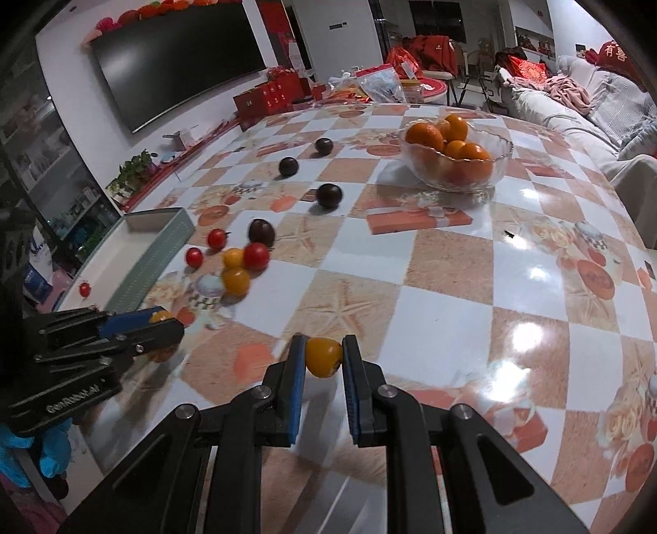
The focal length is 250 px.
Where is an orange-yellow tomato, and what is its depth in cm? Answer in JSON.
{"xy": [322, 353], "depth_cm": 11.3}
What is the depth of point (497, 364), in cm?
11.6
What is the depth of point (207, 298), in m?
0.207
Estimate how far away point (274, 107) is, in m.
1.907
